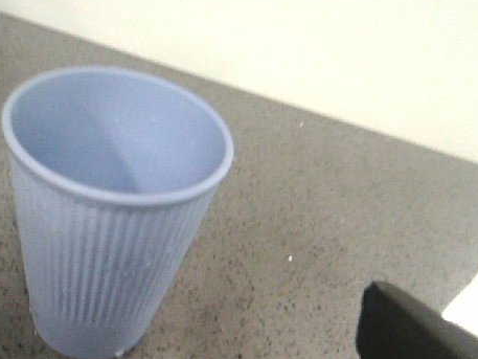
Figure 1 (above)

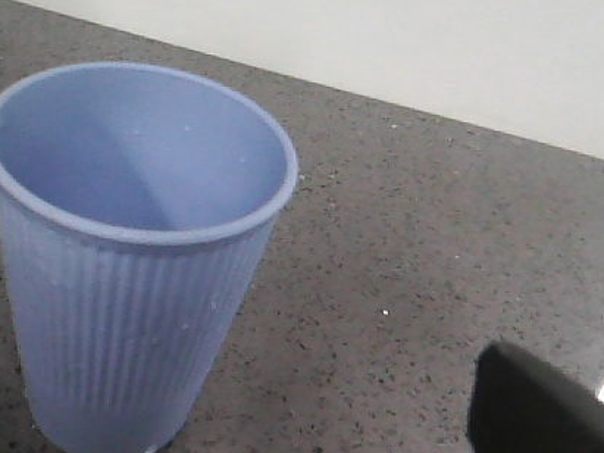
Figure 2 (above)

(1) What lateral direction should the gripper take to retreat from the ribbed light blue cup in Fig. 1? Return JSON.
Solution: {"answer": "right"}
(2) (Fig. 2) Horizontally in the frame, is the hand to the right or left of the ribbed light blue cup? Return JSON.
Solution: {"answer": "right"}
